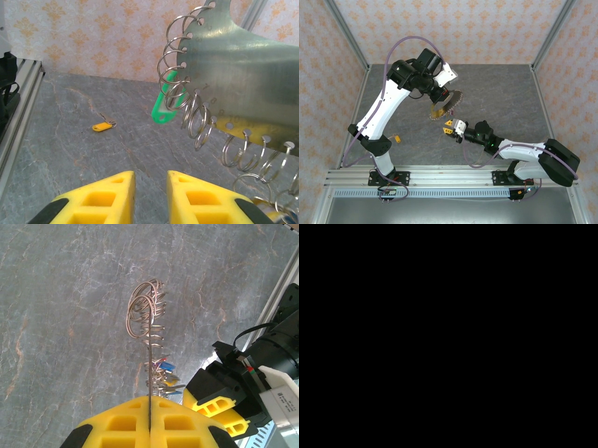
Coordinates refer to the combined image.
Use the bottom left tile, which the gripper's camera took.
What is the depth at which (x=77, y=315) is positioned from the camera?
41.2 centimetres

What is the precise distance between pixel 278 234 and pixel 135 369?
0.533 meters

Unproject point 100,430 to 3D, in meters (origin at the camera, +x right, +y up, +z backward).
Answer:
(-0.015, -0.031, -0.061)

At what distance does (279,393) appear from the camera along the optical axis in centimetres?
14.8

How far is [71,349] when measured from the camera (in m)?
0.400

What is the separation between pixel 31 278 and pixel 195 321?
38.9 cm

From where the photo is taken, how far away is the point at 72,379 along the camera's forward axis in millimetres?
393

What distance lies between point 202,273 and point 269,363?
1.054ft

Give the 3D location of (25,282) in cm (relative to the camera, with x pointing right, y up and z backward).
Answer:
(-27.3, 12.1, -40.8)

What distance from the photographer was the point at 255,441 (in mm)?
419

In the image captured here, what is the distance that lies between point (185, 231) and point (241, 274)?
18.2cm

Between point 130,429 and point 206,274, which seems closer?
point 130,429

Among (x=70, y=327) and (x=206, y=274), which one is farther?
(x=206, y=274)

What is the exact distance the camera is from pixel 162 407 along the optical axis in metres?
0.080

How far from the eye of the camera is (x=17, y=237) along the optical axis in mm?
420

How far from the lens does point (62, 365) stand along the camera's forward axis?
39.4 centimetres

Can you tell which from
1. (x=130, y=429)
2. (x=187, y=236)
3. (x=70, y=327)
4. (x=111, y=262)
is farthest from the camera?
(x=187, y=236)
